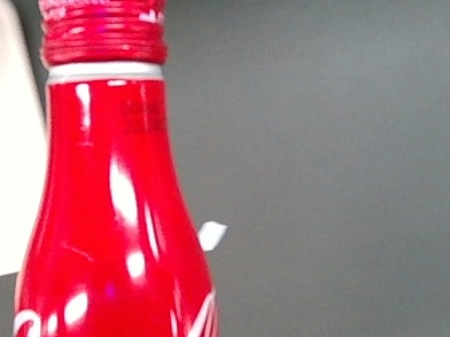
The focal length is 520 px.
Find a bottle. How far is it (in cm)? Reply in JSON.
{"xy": [115, 330], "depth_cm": 10.2}
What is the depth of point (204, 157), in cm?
50.2
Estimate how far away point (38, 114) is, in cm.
49.5
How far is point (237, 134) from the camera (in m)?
0.497
